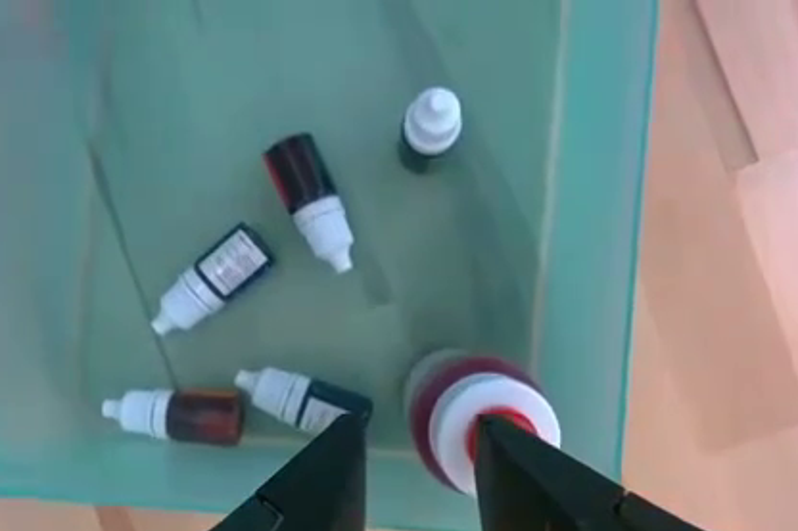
**How much must you move, and which ways, to put your fingers on the small bottle located at (x=236, y=259)?**
5.7 centimetres left, 0.8 centimetres up and 11.3 centimetres forward.

**How far is the white cap located at (x=434, y=114) displaced sideways from the gripper fingers?**
0.8 centimetres right.

**How far is the teal tray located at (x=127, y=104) from the end of the gripper fingers?**
19.2 centimetres.

**What forward advance puts the fingertips level with the white cap located at (x=434, y=114)?**
11.2 centimetres.

